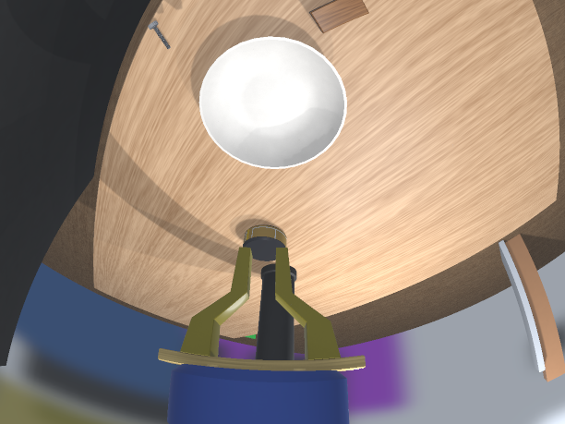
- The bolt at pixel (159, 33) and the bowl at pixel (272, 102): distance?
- approx. 164 mm
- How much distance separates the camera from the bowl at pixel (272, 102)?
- approx. 270 mm
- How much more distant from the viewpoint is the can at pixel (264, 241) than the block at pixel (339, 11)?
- approx. 264 mm
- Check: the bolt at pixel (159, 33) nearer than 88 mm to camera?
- no
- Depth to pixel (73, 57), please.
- approx. 385 mm
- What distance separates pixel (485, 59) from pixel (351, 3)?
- approx. 200 mm
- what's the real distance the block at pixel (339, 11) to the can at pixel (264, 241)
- approx. 370 mm
